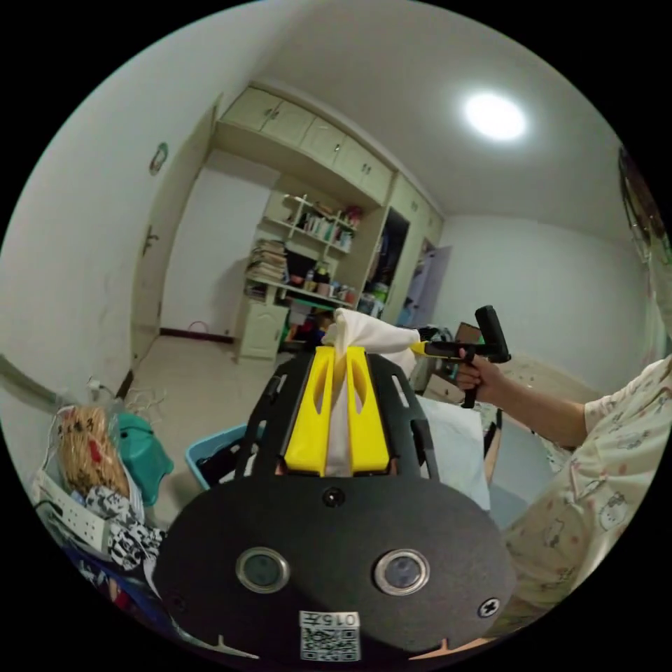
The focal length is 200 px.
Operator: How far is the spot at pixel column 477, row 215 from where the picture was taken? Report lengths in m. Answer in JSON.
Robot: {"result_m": 2.883}
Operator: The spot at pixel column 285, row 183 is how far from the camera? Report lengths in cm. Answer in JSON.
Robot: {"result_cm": 230.5}
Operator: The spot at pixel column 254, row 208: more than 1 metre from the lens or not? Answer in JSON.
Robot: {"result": true}
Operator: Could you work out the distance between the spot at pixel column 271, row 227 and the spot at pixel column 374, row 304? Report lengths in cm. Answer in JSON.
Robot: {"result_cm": 194.6}
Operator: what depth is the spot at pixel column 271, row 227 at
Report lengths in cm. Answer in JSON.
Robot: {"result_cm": 246.6}
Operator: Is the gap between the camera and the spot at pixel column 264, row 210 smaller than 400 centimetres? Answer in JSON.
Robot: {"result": true}
